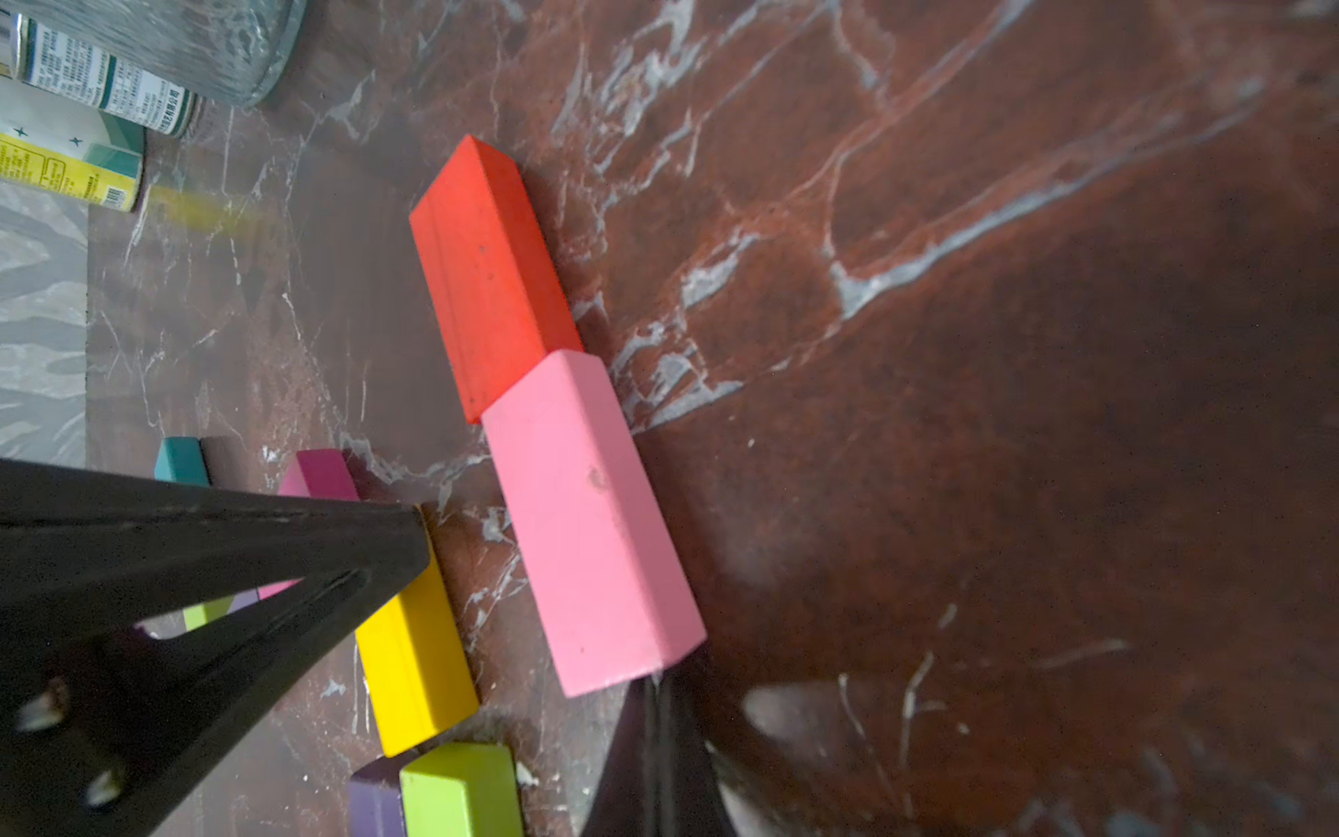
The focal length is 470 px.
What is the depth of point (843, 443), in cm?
8.0
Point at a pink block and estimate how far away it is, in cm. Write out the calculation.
Position in the image: (621, 617)
Endpoints: (531, 371), (640, 675)
Size in pixels = √((640 − 531)² + (675 − 371)²) = 323 px
Physical size ≈ 5.9 cm
Distance = focal length × physical size / size in pixels = 470 × 5.9 / 323 = 8.6 cm
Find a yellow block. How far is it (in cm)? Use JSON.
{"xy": [420, 684], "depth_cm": 12.3}
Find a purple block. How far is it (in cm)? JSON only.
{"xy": [374, 786], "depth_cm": 13.4}
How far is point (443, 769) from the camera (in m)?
0.121
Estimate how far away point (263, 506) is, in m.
0.104
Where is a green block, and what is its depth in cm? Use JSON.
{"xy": [457, 786], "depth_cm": 11.3}
